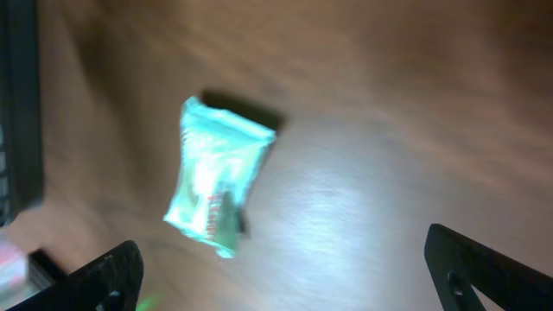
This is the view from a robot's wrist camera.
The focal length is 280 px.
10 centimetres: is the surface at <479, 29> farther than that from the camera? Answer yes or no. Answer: yes
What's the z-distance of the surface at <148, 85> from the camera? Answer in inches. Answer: 10.7 inches, roughly.
